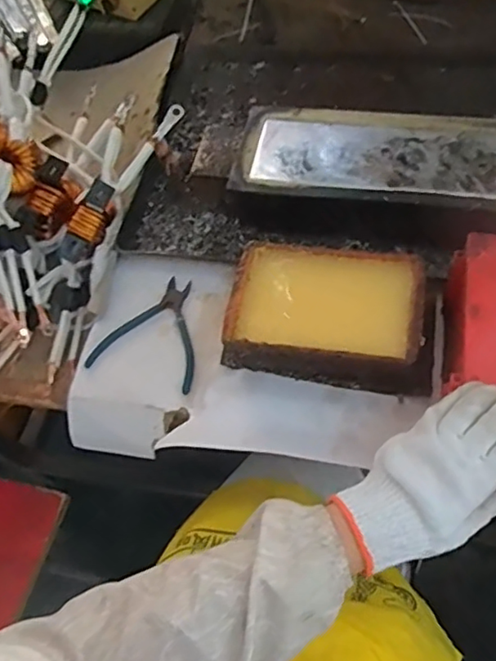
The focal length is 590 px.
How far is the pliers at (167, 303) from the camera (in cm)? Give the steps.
Opposite edges: (187, 283), (187, 395)
Actual span parallel to the image plane ≈ 12.9 cm
Span in pixels = 395 − 283 = 112 px
Depth = focal length × actual span / span in pixels = 590 × 12.9 / 112 = 68.0 cm
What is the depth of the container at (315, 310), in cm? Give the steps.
Opposite edges: (226, 310), (433, 326)
Actual span parallel to the image plane ≈ 22.6 cm
Span in pixels = √((433 − 226)² + (326 − 310)²) = 208 px
Depth = focal length × actual span / span in pixels = 590 × 22.6 / 208 = 64.1 cm
